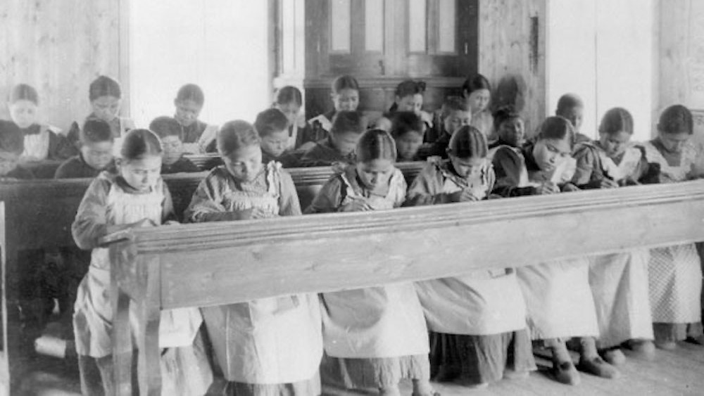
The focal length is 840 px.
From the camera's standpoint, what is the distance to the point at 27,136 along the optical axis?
615 cm

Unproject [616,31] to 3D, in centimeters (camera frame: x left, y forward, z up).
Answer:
(-213, 674, 134)

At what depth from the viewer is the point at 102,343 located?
336cm

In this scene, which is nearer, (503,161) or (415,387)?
(415,387)

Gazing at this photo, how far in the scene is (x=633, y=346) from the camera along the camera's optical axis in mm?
4113

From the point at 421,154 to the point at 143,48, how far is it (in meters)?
3.59

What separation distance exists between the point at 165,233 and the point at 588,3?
5225 mm

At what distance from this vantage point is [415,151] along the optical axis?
17.3 feet

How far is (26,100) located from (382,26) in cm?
329

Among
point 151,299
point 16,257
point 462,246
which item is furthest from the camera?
point 16,257

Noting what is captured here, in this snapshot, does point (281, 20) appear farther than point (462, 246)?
Yes

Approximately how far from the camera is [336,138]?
4984 mm

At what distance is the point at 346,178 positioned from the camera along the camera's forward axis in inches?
145

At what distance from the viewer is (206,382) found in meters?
3.33

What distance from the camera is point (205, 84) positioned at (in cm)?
771

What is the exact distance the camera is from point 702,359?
4.08m

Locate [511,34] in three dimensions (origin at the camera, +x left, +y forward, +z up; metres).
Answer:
(-1.41, 7.42, 1.45)

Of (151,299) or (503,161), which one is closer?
(151,299)

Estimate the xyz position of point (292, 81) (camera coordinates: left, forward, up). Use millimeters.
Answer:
(562, 7906, 1098)

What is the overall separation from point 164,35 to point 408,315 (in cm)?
499

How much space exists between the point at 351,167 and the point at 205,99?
4.17 meters

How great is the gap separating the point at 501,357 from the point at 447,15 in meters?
5.04

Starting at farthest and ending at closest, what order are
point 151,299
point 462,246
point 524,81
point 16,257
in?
point 524,81
point 16,257
point 462,246
point 151,299
